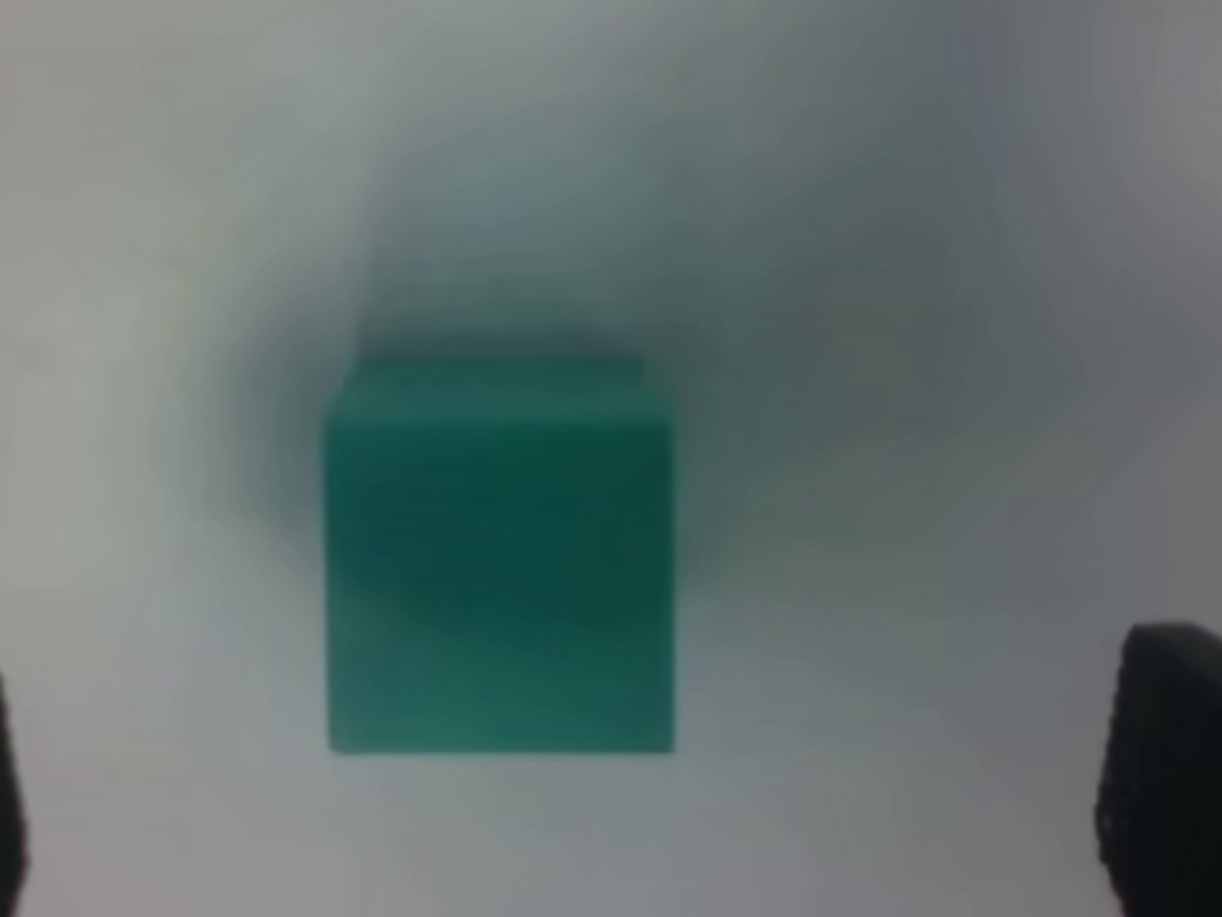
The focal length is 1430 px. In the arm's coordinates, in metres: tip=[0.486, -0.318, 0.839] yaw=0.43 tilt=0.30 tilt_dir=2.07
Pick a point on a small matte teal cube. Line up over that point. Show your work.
Small matte teal cube: at (499, 567)
Going straight down, the gripper lands at: (518, 610)
Gap right in the picture ≈ -0.002 m
Gap up in the picture ≈ 0.004 m
Picture right, in the arm's axes = (cos(yaw), sin(yaw)) = (cos(0.43), sin(0.43)) = (0.909, 0.417)
Picture up, in the arm's axes = (-sin(yaw), cos(yaw)) = (-0.417, 0.909)
Move = gap right × picture right + gap up × picture up = -0.002 × (0.909, 0.417) + 0.004 × (-0.417, 0.909) = (-0.003, 0.003) m
New position = tip + move = (0.486, -0.318) + (-0.003, 0.003) = (0.483, -0.315) m
Distance to move = √((-0.003)² + 0.003²) = 0.004 m
Lined up to begin with (within 0.02 m)? 0.004 < 0.02, so yes
